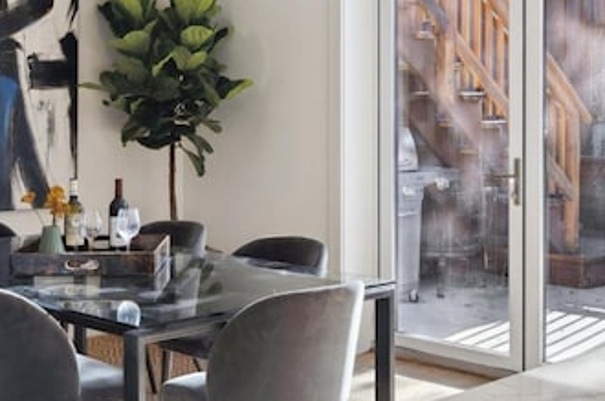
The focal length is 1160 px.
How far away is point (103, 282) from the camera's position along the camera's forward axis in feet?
13.3

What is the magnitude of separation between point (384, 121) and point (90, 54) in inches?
69.6

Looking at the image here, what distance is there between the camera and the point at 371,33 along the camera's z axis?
6081 mm

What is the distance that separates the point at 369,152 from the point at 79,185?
170cm

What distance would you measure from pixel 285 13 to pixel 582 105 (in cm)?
182

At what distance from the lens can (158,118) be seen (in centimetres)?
625

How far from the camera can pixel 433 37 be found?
5.84 m

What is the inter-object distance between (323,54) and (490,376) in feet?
6.15

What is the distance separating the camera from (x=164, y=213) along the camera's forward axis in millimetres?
7034

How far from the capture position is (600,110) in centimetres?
519

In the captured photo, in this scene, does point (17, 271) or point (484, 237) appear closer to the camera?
point (17, 271)

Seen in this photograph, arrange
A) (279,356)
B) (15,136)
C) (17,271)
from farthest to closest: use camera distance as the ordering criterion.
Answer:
1. (15,136)
2. (17,271)
3. (279,356)

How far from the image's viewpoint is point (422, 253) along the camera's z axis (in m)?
6.00

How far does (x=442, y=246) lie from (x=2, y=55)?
2.53m

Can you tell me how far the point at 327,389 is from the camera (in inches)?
140

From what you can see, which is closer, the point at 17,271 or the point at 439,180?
the point at 17,271

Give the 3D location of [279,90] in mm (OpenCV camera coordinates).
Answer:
(-126, -606, 6362)

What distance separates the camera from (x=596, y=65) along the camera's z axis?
519 centimetres

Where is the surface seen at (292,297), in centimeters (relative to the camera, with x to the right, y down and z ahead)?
(-3, 28, 341)

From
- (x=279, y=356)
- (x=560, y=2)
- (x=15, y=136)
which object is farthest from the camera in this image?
(x=15, y=136)

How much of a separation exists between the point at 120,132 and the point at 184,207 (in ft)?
2.02

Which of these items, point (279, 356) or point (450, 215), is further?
point (450, 215)

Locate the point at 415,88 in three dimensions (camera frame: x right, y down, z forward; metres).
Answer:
(0.58, -0.58, 5.95)
